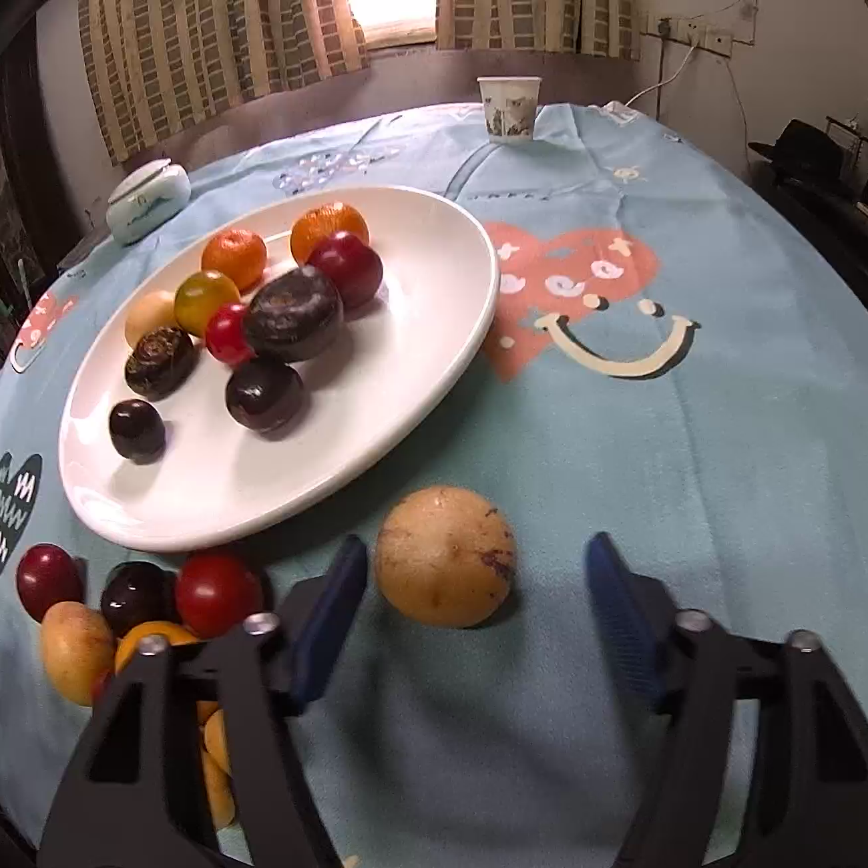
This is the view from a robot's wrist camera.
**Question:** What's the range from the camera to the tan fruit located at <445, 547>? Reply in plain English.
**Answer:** The tan fruit located at <445, 547> sits about 10.1 cm away.

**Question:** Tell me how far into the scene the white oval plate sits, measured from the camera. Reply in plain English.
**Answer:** 14.4 cm, roughly.

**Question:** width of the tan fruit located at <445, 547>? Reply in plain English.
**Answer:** 3.8 cm

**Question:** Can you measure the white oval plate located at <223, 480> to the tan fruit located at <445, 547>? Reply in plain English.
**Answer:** ~10.5 cm

